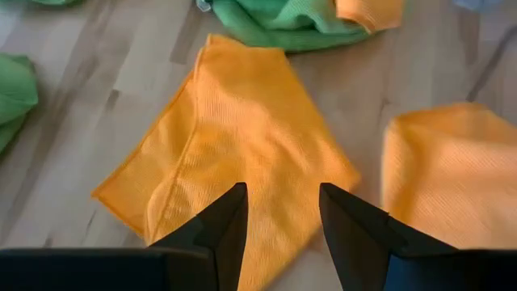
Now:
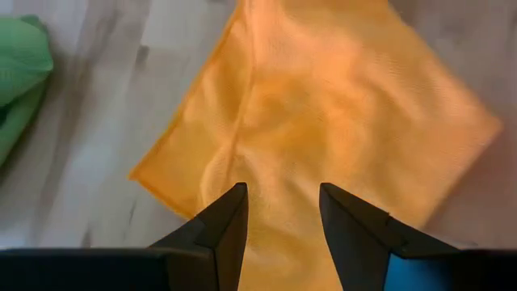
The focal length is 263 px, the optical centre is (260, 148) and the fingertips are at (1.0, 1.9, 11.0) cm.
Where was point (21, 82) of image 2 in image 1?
[8, 112]
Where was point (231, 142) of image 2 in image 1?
[174, 174]
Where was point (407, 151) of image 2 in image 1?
[297, 191]
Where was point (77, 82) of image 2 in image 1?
[56, 113]
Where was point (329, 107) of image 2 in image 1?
[247, 155]
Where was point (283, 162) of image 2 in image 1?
[210, 194]
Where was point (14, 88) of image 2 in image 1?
[2, 116]
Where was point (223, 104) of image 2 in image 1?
[171, 144]
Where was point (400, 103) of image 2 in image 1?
[295, 157]
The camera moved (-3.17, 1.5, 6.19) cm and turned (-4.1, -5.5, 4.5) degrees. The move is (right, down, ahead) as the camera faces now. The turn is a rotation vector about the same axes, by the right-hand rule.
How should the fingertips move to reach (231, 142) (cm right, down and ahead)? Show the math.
Same point in image 1: (174, 174)
Lens distortion: small
Corrected for the turn = (174, 174) rotated by (4.1, 5.5, -4.5) degrees = (203, 160)
Parallax in x = 203 − 231 = -28 px
Pixels from centre = 203 − 260 = -57 px
Depth = (focal length × move right − pixels from centre × move ahead) ÷ parallax = (263 × (-3.17) − (-57) × 6.19) ÷ (-28) = (-833.71 − (-352.83)) ÷ (-28) = -480.88 ÷ (-28) = 17.2 cm
Right of the camera = (x − centre x) × depth ÷ focal length = (231 − 260) × 17.2 ÷ 263 = -1.9 cm
Down from the camera = (y − centre y) × depth ÷ focal length = (142 − 148) × 17.2 ÷ 263 = -0.4 cm
Offset = (right, down, depth) − fingertips = (-1.9, -0.4, 17.2) − (1.0, 1.9, 11.0) = (-2.9, -2.3, 6.2) cm
If I closed now, would that point be between the fingertips? no
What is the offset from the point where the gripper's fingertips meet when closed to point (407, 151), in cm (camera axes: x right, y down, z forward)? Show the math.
Same point in image 1: (297, 191)
Lens distortion: small
Corrected for the turn = (297, 191) rotated by (4.1, 5.5, -4.5) degrees = (325, 168)
Parallax in x = 325 − 407 = -82 px
Pixels from centre = 325 − 260 = 65 px
Depth = (focal length × move right − pixels from centre × move ahead) ÷ parallax = (263 × (-3.17) − 65 × 6.19) ÷ (-82) = (-833.71 − 402.35) ÷ (-82) = -1236.06 ÷ (-82) = 15.1 cm
Right of the camera = (x − centre x) × depth ÷ focal length = (407 − 260) × 15.1 ÷ 263 = 8.4 cm
Down from the camera = (y − centre y) × depth ÷ focal length = (151 − 148) × 15.1 ÷ 263 = 0.2 cm
Offset = (right, down, depth) − fingertips = (8.4, 0.2, 15.1) − (1.0, 1.9, 11.0) = (7.4, -1.7, 4.1) cm
If I closed now, would that point be between the fingertips? no
